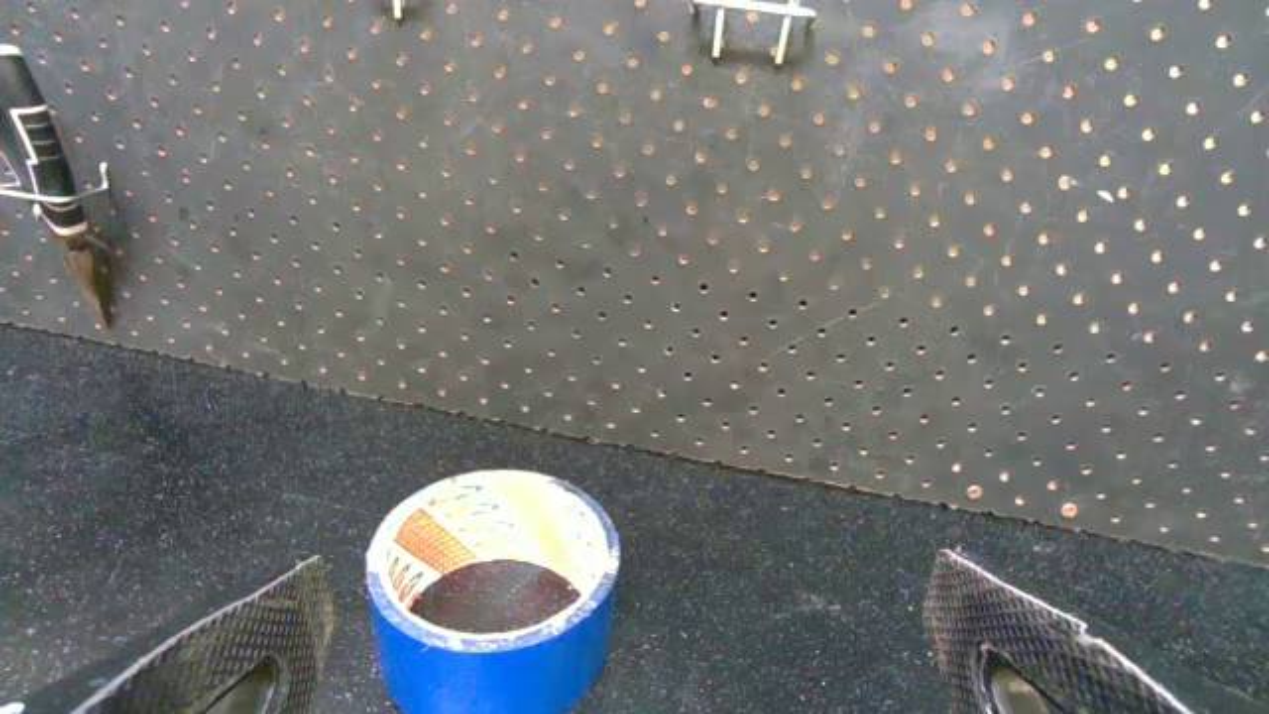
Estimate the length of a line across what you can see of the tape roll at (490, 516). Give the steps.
True span ≈ 8.2 cm
Edge pixels: (369, 592), (613, 592)
Span in the image = 613 − 369 = 244 px
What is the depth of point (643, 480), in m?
0.357
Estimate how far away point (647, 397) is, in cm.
36.9
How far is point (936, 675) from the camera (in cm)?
26.6
